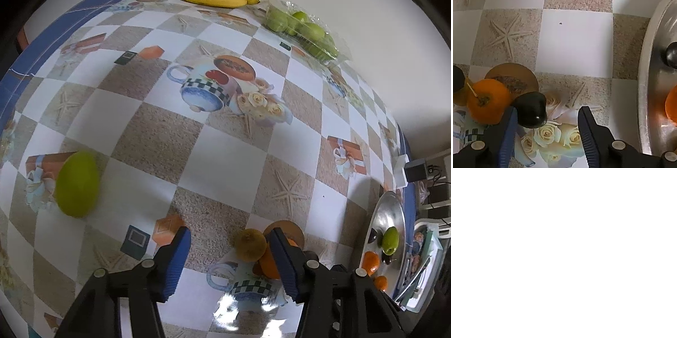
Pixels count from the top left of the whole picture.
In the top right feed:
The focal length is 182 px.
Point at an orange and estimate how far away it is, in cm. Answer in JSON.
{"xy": [488, 101], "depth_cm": 12.8}
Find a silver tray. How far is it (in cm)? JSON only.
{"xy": [659, 15], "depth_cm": 11.9}
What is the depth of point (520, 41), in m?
0.168
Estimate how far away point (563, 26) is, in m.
0.164
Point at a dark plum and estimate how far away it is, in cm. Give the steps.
Pixel: (531, 108)
Edges: (525, 93), (538, 127)
Apparent span = √((538 − 525)² + (127 − 93)²) = 36 px
True span ≈ 2.8 cm
Depth = focal length × true span ÷ apparent span = 182 × 2.8 ÷ 36 = 14.2 cm
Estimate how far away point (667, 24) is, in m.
0.132
